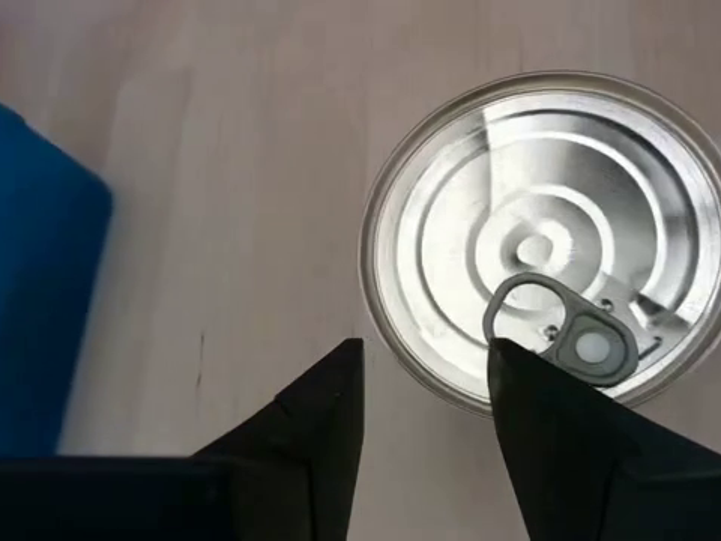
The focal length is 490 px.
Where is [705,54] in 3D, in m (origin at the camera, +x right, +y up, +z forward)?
(0.116, 0.073, 0.158)

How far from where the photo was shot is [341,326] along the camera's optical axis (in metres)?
0.174

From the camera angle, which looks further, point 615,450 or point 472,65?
point 472,65

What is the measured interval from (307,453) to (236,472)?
0.078 ft

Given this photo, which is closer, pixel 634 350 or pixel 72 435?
pixel 634 350

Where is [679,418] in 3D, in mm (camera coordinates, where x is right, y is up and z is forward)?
(91, -42, 133)

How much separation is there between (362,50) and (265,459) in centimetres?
18.8

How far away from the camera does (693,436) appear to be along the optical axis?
0.131 m

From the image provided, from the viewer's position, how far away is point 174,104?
232 mm

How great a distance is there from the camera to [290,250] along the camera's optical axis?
190 millimetres

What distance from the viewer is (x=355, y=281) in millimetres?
177

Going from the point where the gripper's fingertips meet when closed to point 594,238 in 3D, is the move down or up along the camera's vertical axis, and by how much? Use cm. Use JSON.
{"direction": "up", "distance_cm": 2.8}

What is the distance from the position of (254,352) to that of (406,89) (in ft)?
0.387

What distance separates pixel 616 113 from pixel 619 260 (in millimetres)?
38

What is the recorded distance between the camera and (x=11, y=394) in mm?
183

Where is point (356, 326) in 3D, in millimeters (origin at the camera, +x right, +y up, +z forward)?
(-1, -20, 173)

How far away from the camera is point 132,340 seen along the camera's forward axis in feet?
0.665

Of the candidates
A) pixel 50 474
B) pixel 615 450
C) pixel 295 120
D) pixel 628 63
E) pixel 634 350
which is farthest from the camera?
pixel 295 120

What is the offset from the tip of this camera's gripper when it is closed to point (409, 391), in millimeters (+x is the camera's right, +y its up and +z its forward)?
(2, -20, 51)

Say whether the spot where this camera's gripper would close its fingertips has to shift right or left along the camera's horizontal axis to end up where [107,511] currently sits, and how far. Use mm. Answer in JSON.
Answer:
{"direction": "left", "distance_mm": 34}

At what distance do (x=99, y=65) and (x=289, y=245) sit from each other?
16.1 centimetres

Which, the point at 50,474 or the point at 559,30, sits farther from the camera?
the point at 559,30

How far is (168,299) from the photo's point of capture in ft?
0.663

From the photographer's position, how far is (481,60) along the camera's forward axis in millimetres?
185

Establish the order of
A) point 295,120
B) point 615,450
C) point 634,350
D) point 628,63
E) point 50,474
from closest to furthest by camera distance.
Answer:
point 50,474 → point 615,450 → point 634,350 → point 628,63 → point 295,120

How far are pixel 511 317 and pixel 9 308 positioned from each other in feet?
0.580

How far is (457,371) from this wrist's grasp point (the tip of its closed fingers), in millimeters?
22
